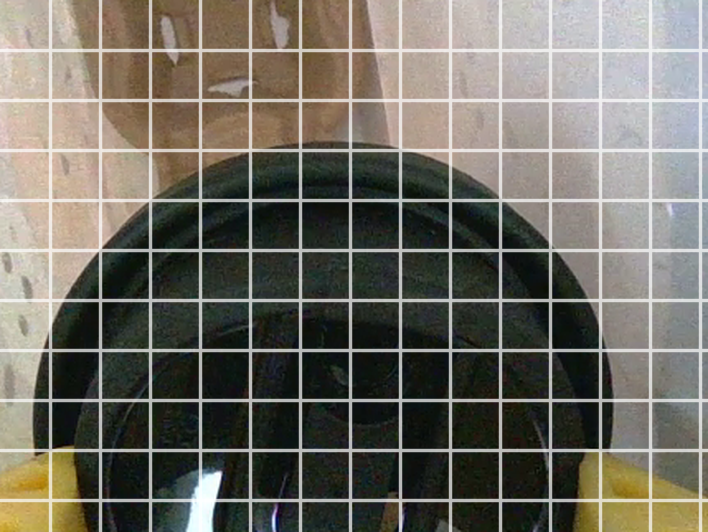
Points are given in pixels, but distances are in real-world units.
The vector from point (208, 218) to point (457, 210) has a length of 3 cm.
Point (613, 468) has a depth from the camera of 9 cm.
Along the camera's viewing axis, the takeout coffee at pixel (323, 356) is 8 cm out.
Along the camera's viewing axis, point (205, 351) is 7 cm out.
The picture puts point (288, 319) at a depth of 7 cm.
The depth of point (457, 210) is 9 cm.
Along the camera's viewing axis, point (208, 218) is 8 cm out.
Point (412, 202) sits 9 cm from the camera.
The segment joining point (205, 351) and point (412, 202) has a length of 3 cm.
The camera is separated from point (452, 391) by 8 cm.
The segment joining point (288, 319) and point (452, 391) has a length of 2 cm.
